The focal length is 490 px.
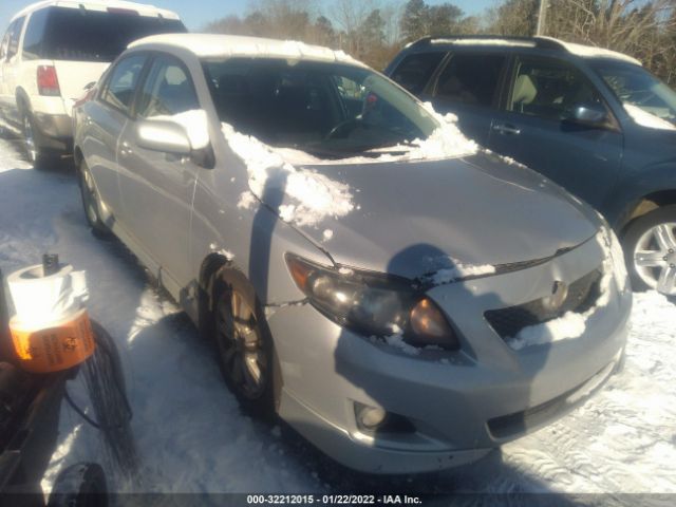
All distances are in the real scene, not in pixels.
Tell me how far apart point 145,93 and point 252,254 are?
74.2 inches

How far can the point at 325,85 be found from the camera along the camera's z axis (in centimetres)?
329

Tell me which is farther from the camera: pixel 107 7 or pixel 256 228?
pixel 107 7

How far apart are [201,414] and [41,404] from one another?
1055 millimetres

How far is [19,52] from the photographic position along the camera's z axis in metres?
6.50

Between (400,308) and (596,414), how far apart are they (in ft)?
4.72

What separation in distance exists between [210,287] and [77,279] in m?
0.94

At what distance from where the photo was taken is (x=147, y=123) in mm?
2451

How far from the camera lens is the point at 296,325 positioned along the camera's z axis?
5.99 feet

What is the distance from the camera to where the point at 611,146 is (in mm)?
3771

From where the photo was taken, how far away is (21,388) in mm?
1403

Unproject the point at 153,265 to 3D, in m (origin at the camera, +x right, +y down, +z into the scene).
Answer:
(-1.15, 0.08, 3.06)

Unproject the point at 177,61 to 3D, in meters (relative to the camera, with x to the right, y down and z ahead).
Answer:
(-0.95, -1.14, 2.91)

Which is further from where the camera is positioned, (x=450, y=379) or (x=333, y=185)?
(x=333, y=185)

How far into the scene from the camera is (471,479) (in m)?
2.12

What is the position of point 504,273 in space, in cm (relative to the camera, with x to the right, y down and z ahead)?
(63, 7, 185)

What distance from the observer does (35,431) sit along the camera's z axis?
1.35 m

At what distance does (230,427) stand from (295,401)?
565mm

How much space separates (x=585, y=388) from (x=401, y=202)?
112cm

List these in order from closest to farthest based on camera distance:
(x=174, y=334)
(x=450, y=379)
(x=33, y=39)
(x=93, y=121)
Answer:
(x=450, y=379), (x=174, y=334), (x=93, y=121), (x=33, y=39)

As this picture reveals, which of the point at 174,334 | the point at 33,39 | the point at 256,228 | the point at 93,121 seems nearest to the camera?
the point at 256,228

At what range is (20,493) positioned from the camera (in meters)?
1.26
